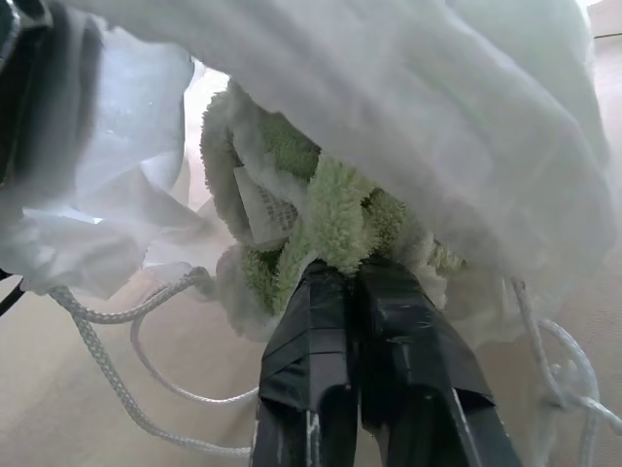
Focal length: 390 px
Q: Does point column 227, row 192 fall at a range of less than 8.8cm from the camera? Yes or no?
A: No
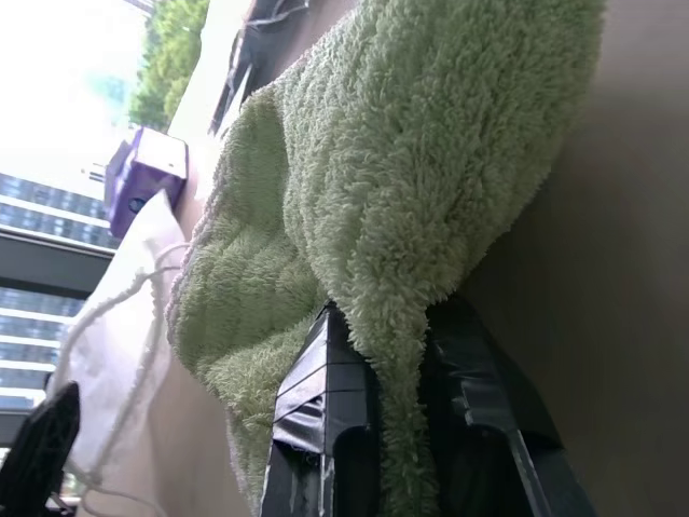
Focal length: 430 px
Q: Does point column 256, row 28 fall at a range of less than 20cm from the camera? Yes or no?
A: No
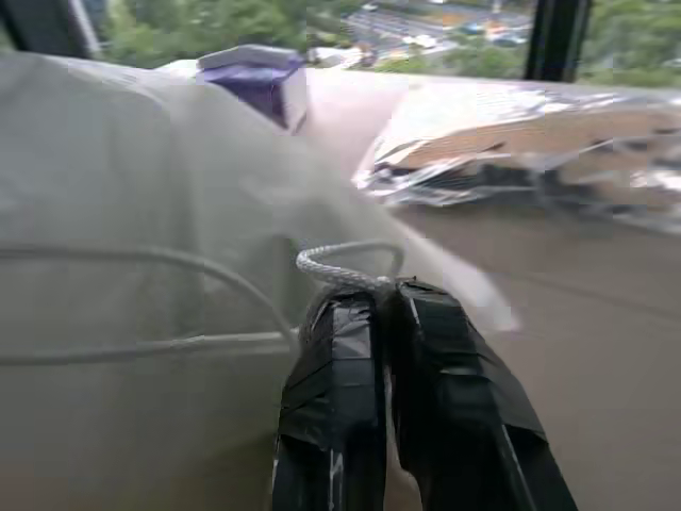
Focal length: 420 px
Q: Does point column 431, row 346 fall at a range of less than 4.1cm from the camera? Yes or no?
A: No
